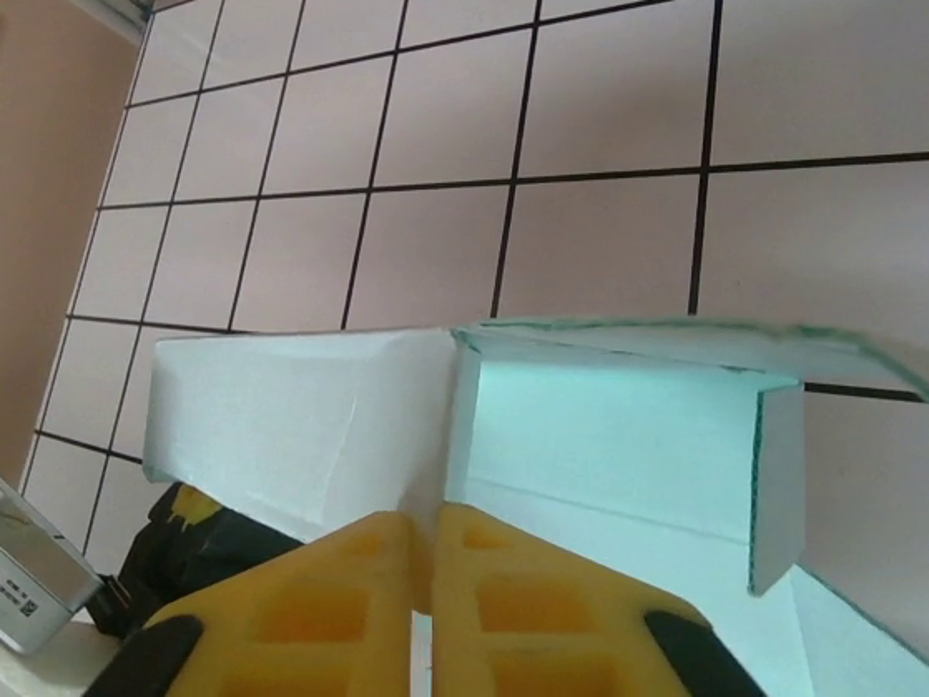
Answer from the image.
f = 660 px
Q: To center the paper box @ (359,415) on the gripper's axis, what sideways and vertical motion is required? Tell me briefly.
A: Move the gripper 1.0 cm left and 0.3 cm up.
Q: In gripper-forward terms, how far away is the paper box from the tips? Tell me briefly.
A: 2.8 cm forward.
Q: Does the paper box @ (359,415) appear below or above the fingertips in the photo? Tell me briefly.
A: The paper box @ (359,415) appears above the fingertips in the photo.
